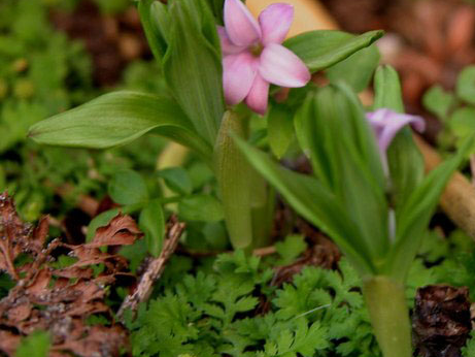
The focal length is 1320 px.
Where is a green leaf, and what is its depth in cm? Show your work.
Location: (120, 122)
Edges: (29, 130), (190, 122)
Apparent size = √((190 − 29)² + (130 − 122)²) = 161 px
True size ≈ 2.6 cm
Depth = focal length × true size / apparent size = 1320 × 2.6 / 161 = 21.3 cm
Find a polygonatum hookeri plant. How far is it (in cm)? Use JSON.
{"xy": [206, 55], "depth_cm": 21.1}
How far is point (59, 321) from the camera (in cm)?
19.6
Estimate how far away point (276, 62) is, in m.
0.210
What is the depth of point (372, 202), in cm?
19.2
